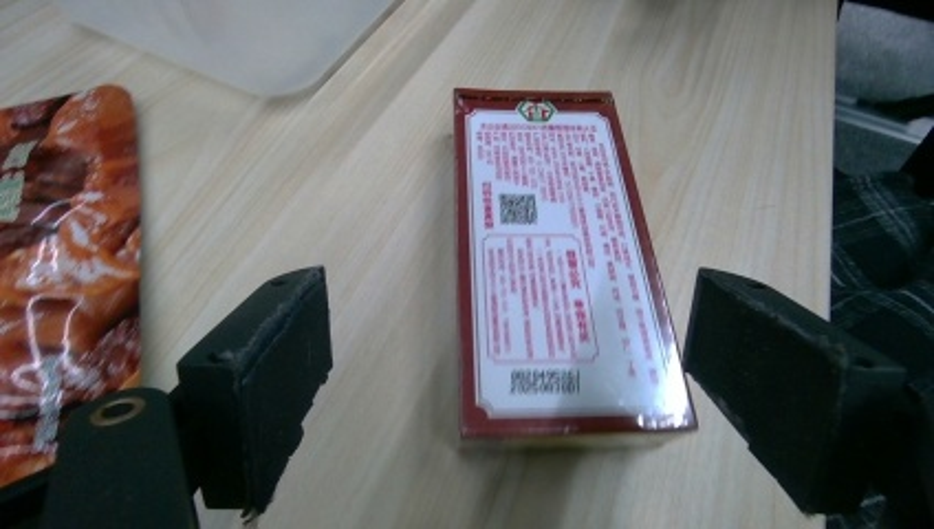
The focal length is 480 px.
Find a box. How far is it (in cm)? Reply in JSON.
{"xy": [571, 375], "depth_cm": 12.0}
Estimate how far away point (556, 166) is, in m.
0.155
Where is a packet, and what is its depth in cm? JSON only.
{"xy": [69, 170], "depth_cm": 16.5}
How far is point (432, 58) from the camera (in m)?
0.216
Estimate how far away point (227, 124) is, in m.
0.189
